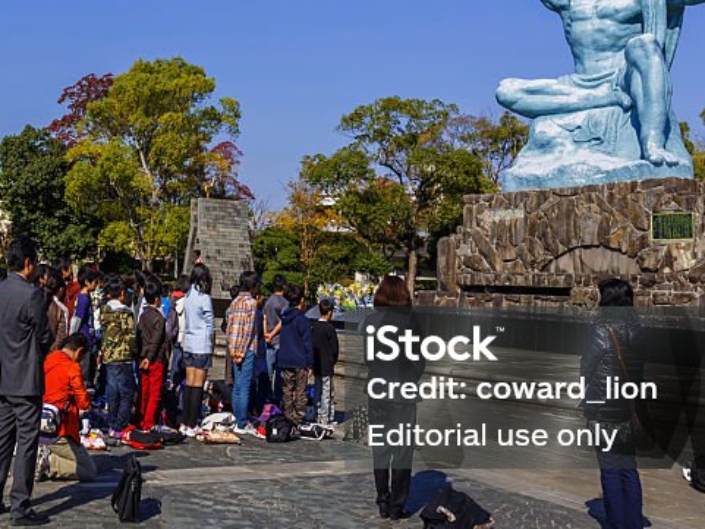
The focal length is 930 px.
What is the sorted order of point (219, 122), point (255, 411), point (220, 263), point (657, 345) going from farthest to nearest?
point (219, 122)
point (220, 263)
point (255, 411)
point (657, 345)

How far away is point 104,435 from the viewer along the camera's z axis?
9.19 metres

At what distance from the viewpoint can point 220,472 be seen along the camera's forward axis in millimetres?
8178

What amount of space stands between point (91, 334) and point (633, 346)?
629 centimetres

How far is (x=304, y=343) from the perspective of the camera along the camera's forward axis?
10078mm

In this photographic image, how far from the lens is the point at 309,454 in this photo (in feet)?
30.4

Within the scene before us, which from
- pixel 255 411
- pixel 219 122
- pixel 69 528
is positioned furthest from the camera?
pixel 219 122

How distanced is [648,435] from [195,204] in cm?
2225

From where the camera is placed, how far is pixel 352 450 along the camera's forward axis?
381 inches

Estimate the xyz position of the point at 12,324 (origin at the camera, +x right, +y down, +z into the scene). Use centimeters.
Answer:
(-232, 42, 613)

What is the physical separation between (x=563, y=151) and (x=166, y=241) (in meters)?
16.0

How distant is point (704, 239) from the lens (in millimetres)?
20915

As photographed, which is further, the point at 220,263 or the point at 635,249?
the point at 220,263

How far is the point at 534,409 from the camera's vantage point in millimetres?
9794

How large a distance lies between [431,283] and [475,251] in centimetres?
1748

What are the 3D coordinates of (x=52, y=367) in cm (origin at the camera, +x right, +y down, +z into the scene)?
(-232, 80, 699)

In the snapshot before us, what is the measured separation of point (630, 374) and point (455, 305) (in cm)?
1817

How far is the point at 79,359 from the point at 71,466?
87 centimetres

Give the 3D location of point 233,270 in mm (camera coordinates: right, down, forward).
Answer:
(-3602, 182, 28002)

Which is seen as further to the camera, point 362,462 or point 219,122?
point 219,122

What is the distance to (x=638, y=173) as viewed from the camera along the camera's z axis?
23259 millimetres

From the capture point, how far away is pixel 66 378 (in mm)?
6989
